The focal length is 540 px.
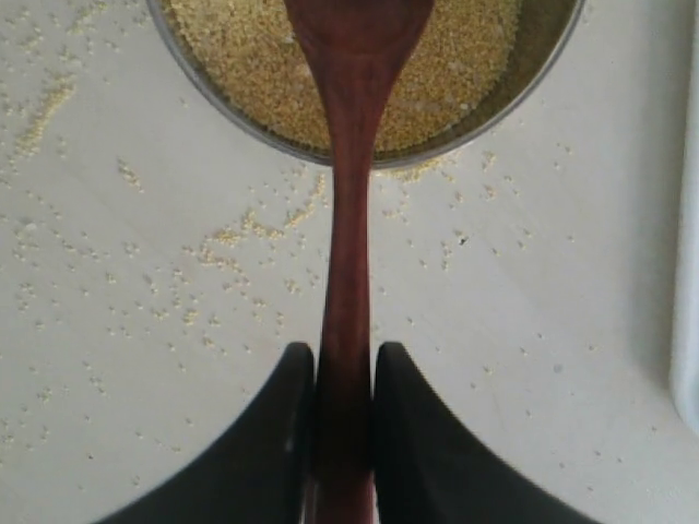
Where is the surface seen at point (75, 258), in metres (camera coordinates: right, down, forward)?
(-0.122, 0.009, 0.244)

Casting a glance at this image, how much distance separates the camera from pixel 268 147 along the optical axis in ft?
0.775

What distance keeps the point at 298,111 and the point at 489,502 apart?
146 millimetres

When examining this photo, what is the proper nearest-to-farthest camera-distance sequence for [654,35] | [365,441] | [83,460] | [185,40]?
[365,441] → [185,40] → [654,35] → [83,460]

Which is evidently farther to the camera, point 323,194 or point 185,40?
point 323,194

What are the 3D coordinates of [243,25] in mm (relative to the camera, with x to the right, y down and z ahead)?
(-35, -72, 182)

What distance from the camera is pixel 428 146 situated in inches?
7.09

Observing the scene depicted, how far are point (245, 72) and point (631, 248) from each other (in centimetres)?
18.7

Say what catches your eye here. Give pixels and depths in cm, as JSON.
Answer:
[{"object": "wooden spoon", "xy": [347, 164], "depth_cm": 11.4}]

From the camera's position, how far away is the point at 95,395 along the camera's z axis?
0.836ft

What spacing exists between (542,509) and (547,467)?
23.2 centimetres

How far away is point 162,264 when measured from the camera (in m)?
0.245

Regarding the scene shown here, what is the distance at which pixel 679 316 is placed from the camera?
24.7cm

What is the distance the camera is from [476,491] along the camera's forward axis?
0.216ft

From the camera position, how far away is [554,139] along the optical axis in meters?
0.238

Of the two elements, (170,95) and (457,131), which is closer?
(457,131)

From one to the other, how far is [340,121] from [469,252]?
14.6 centimetres

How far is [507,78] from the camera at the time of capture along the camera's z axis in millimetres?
187
